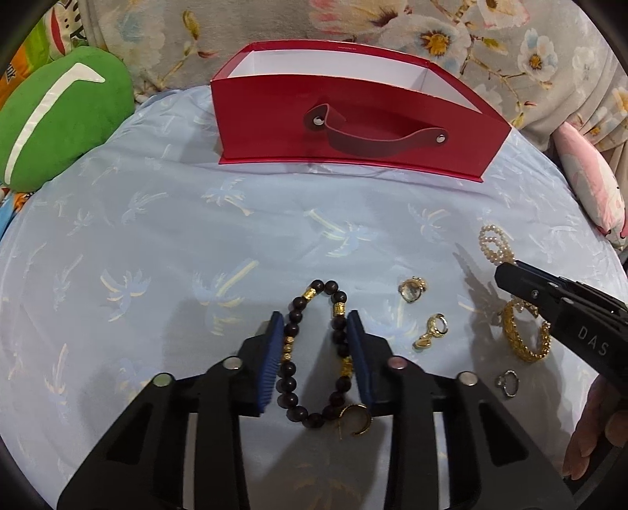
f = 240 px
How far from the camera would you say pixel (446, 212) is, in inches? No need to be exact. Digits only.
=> 8
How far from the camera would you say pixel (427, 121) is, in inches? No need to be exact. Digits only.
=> 8
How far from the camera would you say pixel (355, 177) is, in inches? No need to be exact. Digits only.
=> 9
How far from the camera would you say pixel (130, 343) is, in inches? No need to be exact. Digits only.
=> 4
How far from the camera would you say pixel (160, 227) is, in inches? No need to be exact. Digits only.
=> 6
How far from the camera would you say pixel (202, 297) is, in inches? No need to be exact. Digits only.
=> 5
